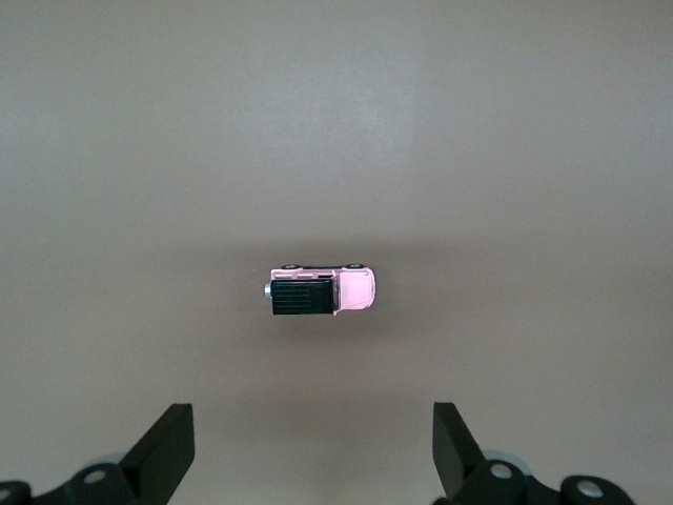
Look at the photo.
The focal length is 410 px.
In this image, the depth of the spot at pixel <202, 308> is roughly 53cm.
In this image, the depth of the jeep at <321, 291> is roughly 47cm.
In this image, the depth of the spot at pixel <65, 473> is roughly 58cm.
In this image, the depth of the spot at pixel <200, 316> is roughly 53cm.
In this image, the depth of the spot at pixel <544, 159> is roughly 49cm.
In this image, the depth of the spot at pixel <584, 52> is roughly 46cm.
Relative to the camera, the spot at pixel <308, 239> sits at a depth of 51cm.
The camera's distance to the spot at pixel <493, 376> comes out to 54cm.
